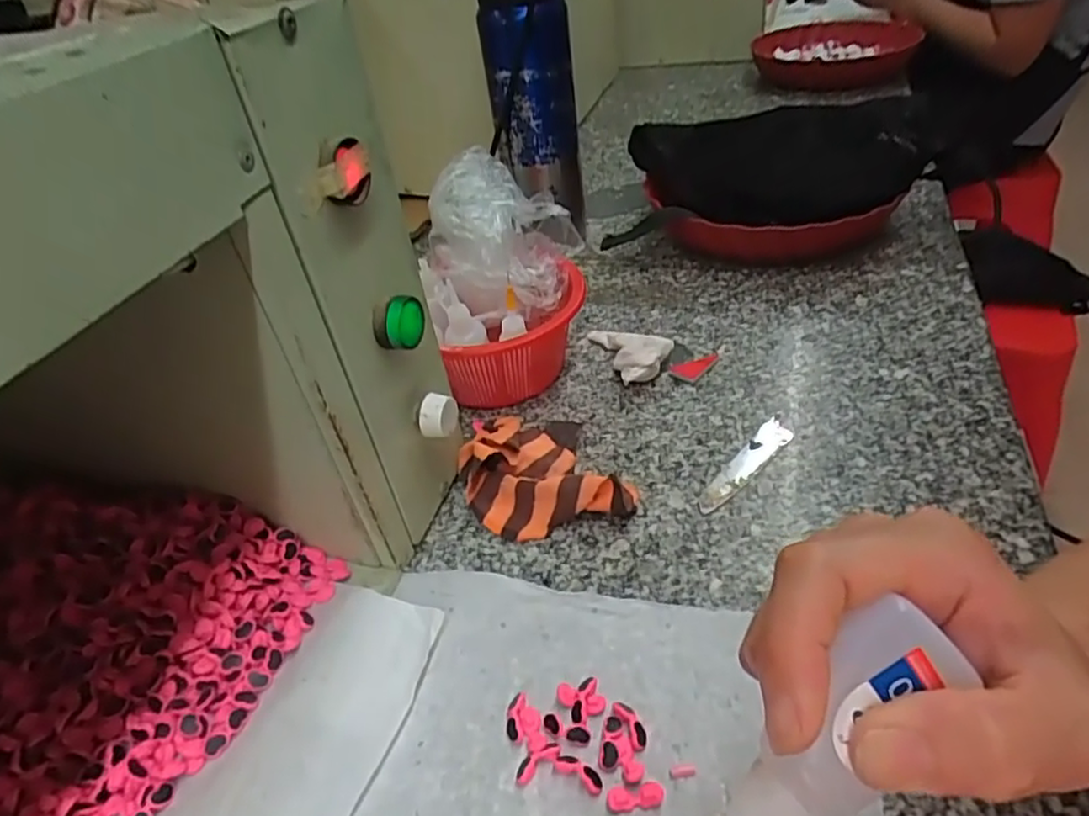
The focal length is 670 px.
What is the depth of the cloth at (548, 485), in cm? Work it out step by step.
Endpoints: (464, 491), (637, 491)
Real size ≈ 11.3 cm
Size in pixels = 637 - 464 = 173 px
Distance = focal length · real size / size in pixels = 670 · 11.3 / 173 = 43.8 cm
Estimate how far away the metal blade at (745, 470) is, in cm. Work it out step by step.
Endpoints: (699, 510), (784, 426)
Real size ≈ 7.8 cm
Size in pixels = √((784 - 699)² + (510 - 426)²) = 120 px
Distance = focal length · real size / size in pixels = 670 · 7.8 / 120 = 43.5 cm
